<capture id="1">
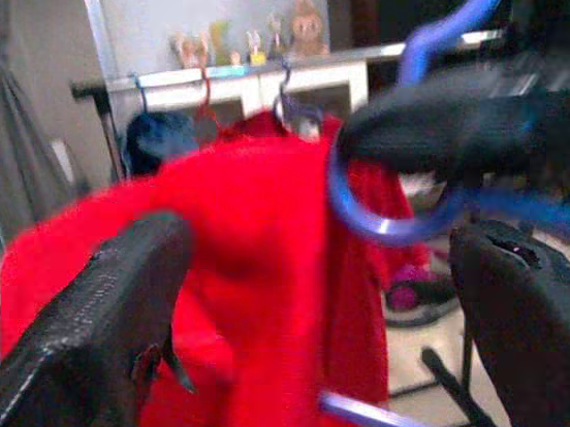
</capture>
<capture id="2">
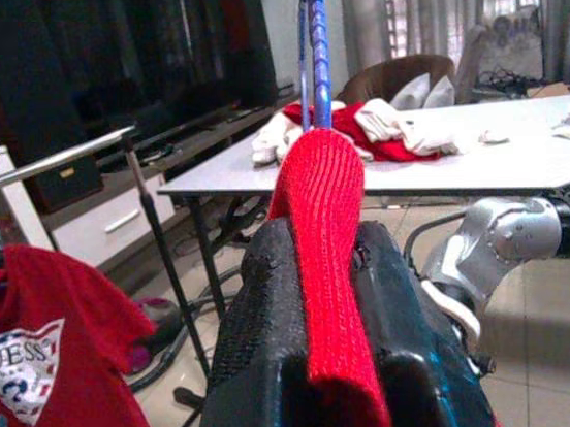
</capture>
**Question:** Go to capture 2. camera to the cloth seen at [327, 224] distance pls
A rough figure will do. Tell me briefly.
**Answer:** Approximately 0.07 m.

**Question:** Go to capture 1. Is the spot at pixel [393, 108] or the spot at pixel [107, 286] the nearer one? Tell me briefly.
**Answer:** Closer: the spot at pixel [107, 286]

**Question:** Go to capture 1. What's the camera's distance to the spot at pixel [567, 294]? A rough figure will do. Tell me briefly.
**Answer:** 0.07 m, roughly.

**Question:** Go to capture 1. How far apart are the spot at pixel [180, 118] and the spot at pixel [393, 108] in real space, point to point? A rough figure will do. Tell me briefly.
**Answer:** About 0.68 m.

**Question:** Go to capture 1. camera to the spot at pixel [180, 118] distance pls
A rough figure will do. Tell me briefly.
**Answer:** Depth: 0.73 m.

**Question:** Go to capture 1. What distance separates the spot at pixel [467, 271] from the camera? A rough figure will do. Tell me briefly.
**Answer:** Roughly 0.09 m from the viewpoint.

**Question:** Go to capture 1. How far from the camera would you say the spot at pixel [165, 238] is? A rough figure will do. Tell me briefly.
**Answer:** It's 0.08 m away.

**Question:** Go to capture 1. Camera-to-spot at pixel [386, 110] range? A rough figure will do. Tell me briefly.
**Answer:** It's 0.10 m away.

